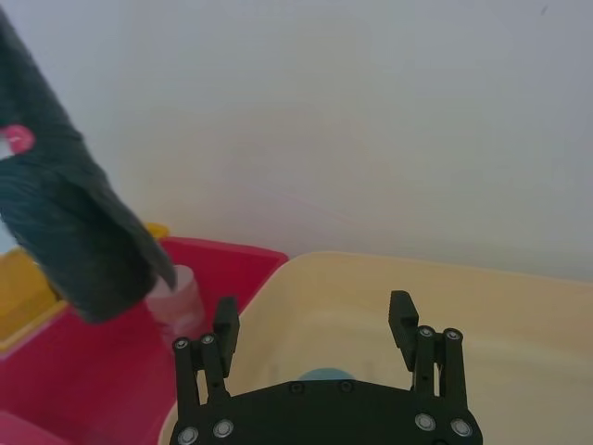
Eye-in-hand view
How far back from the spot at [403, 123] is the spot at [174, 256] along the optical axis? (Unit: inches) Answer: around 3.8 inches
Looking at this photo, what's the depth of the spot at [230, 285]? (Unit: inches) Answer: around 15.5 inches
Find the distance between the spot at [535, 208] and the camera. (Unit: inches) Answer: around 12.1 inches
